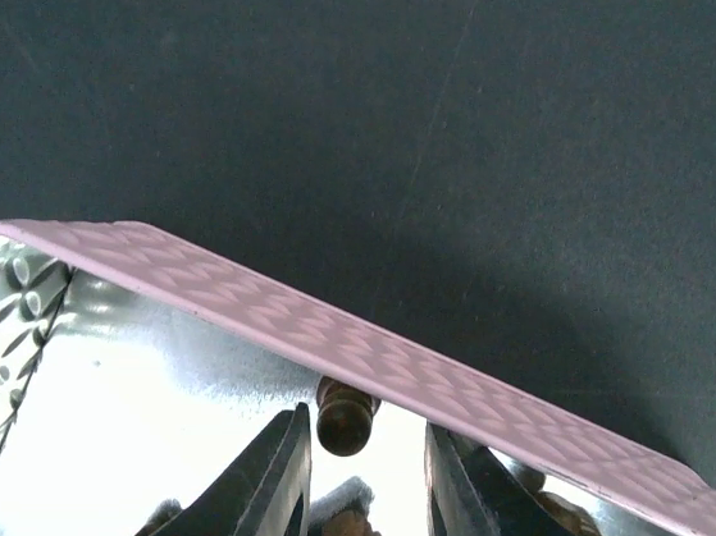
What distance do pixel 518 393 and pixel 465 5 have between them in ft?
0.310

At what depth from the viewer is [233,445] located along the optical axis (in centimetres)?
12.7

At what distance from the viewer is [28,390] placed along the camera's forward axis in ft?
0.418

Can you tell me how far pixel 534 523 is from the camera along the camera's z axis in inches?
2.16

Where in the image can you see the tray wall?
[340, 338]

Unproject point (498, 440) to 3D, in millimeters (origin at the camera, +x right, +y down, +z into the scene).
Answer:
(22, 27, 78)

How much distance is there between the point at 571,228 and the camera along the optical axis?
122mm

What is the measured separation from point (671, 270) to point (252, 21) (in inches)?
4.73

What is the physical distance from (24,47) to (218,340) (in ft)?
0.289

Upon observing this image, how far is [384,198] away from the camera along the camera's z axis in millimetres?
124

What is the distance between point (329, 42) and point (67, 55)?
0.216 ft

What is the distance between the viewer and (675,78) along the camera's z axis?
4.70 inches

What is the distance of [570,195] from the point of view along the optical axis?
12.2 cm

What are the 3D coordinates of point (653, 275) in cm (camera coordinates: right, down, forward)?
(7.3, 0.2, 12.2)

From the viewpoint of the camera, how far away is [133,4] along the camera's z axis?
124mm
